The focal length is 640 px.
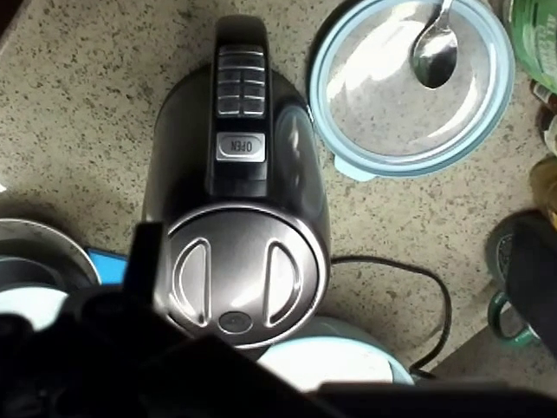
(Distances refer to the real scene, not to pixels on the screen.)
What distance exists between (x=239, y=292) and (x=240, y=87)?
0.427 ft

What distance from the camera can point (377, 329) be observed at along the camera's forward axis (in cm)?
76.5

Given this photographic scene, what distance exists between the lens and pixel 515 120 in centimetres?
64.5

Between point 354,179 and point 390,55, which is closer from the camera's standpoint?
point 390,55

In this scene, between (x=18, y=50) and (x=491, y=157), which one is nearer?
(x=18, y=50)

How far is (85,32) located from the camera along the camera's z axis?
1.864 ft

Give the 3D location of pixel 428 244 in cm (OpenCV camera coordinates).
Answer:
(16.2, 3.8, 71.1)

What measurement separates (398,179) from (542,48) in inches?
7.58

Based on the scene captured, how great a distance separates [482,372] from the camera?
74.9cm

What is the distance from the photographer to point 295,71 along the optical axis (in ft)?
1.974

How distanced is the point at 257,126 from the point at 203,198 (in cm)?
5.6

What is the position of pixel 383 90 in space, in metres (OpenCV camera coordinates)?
(0.099, -0.114, 0.617)

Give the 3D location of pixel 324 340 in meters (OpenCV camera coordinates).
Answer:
(0.047, 0.138, 0.679)

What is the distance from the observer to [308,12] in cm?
57.6

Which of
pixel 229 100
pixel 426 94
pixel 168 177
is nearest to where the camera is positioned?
pixel 229 100

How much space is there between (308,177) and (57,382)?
37.1 cm

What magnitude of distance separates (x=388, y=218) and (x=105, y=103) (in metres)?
0.318

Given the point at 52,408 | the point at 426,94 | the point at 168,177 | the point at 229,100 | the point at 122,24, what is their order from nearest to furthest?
the point at 52,408, the point at 229,100, the point at 168,177, the point at 122,24, the point at 426,94

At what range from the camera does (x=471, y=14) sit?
0.578 metres

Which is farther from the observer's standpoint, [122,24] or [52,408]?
[122,24]

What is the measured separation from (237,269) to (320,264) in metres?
0.054

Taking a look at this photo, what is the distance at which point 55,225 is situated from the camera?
2.178 feet

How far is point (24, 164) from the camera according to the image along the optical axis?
626 mm
